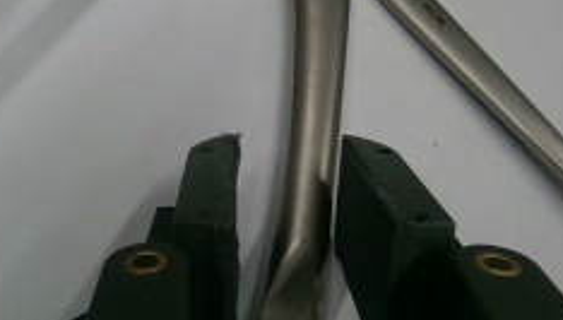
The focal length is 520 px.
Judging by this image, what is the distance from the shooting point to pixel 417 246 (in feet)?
0.241

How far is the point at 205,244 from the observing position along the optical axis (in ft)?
0.239

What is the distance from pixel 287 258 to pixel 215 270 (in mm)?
21

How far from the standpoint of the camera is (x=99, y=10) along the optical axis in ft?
0.441

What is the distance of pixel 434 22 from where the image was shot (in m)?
0.143

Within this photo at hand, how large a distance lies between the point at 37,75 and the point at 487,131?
0.111m

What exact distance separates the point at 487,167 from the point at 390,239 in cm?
6.4

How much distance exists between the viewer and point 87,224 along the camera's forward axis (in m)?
0.109

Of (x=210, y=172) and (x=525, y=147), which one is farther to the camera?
(x=525, y=147)

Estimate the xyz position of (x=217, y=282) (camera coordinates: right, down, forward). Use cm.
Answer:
(-0.9, 1.7, 7.4)

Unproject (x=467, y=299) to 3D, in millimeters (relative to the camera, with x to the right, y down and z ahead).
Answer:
(23, 17, 66)

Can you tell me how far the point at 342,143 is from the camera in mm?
96

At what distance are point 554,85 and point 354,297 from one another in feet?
0.298

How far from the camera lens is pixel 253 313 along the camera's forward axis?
0.293ft

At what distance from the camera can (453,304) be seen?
70mm

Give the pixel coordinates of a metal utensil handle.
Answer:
(318,39)

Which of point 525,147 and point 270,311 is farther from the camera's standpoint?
point 525,147

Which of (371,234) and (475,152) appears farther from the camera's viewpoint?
(475,152)
